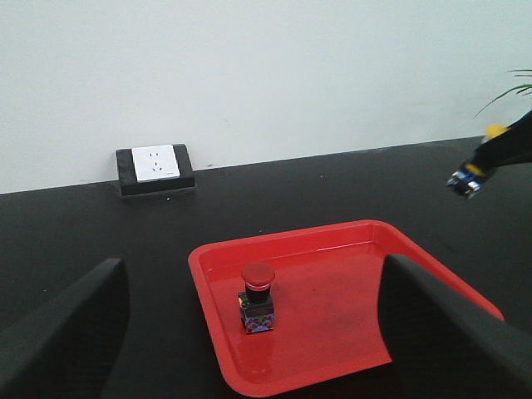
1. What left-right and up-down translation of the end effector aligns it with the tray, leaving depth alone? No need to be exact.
3 inches to the right; 11 inches down
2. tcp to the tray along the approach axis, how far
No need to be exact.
11 inches
